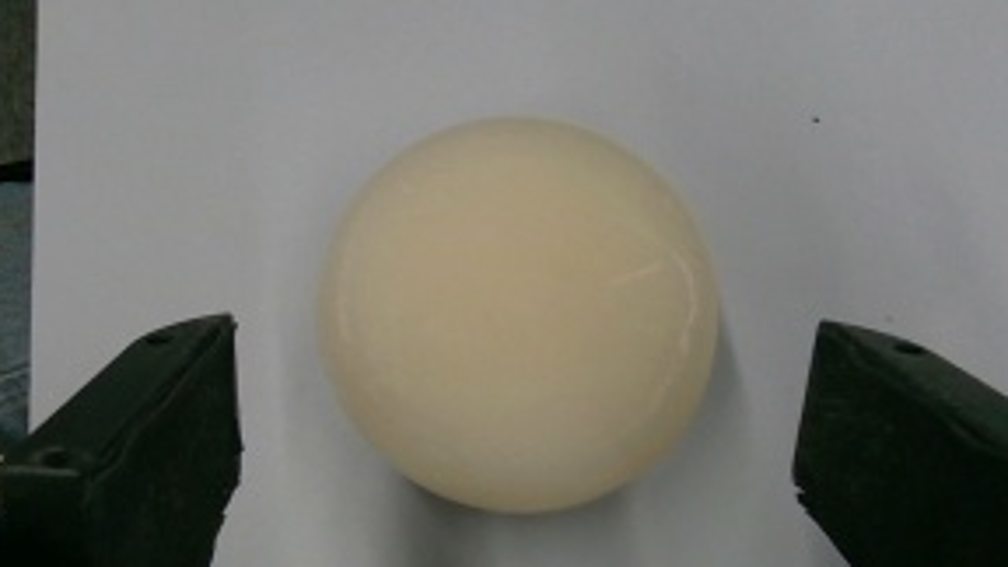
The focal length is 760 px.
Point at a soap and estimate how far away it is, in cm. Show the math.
Position in the image: (516, 313)
Edges: (320, 316), (715, 316)
Apparent span = 715 - 320 = 395 px
Actual span ≈ 6.1 cm
Depth = focal length · actual span / apparent span = 760 · 6.1 / 395 = 11.7 cm
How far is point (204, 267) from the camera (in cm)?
16.0
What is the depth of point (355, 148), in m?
0.167
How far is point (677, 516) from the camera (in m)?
0.141
